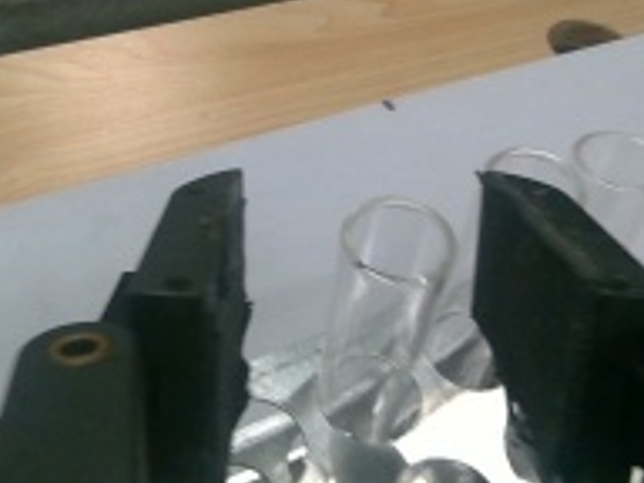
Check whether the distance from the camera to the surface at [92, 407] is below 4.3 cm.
no
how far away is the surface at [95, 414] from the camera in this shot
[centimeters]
6.3 cm
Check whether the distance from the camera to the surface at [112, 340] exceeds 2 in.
yes
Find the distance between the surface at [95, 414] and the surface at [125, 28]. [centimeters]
145.3 cm
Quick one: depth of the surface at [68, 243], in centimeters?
22.8 cm
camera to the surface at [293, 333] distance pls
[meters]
0.218 m
